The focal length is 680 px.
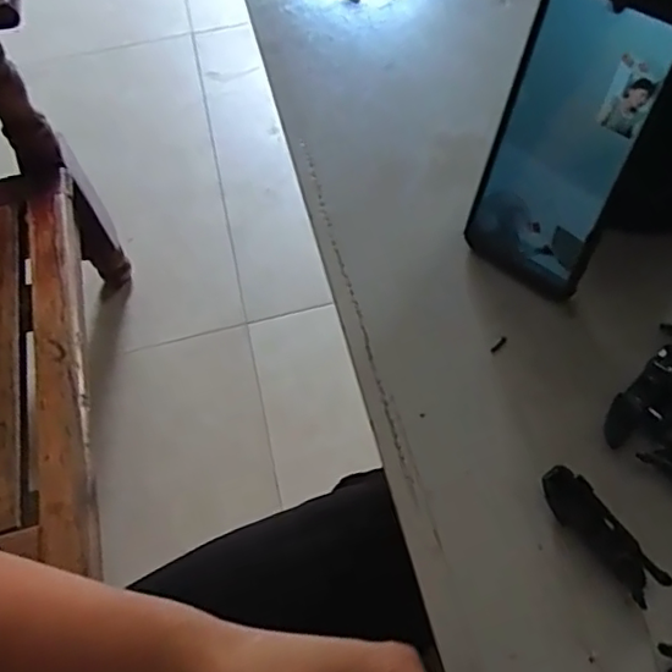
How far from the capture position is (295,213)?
1190mm

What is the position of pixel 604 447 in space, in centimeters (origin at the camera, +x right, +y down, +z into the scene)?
(14.3, 6.0, 35.6)

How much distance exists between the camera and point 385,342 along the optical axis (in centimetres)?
40.9

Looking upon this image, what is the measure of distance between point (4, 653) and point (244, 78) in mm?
1316

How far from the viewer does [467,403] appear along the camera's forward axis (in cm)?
38.0

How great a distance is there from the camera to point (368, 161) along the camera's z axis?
497mm

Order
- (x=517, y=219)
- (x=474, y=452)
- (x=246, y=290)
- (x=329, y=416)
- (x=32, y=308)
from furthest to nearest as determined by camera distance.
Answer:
(x=246, y=290)
(x=329, y=416)
(x=32, y=308)
(x=517, y=219)
(x=474, y=452)

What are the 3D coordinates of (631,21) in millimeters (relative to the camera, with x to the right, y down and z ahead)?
(139, -148, 308)

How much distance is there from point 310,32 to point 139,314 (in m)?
0.686

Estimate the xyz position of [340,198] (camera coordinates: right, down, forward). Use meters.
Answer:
(0.004, -0.097, 0.479)

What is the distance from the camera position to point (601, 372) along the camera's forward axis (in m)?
0.380

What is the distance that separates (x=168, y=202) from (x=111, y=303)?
22.5 cm

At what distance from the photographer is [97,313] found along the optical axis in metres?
1.171

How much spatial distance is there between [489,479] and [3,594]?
0.766ft

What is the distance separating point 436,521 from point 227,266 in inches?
34.74

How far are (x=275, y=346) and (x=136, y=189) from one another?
0.488 m

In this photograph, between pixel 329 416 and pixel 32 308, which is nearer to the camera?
pixel 32 308

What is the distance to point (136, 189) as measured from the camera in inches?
51.94

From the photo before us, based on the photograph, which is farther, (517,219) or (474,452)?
(517,219)

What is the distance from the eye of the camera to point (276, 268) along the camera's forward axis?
115.2cm

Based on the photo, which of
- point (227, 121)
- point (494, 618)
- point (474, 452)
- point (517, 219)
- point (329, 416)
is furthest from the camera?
point (227, 121)

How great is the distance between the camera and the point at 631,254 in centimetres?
42.8

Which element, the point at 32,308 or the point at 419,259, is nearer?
the point at 419,259
